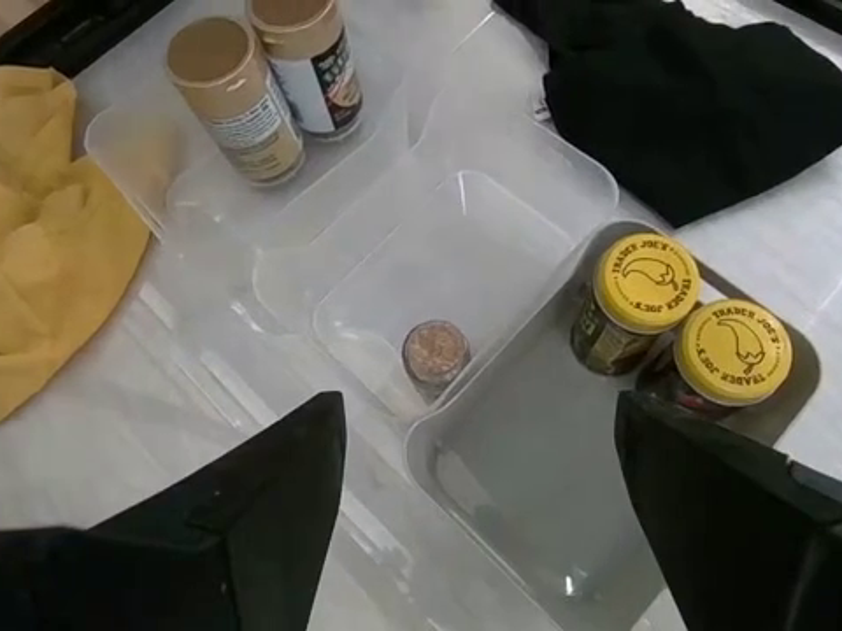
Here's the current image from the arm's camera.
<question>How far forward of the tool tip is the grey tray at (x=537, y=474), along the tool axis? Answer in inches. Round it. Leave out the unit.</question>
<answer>8</answer>
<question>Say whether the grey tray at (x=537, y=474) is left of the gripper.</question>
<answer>no</answer>
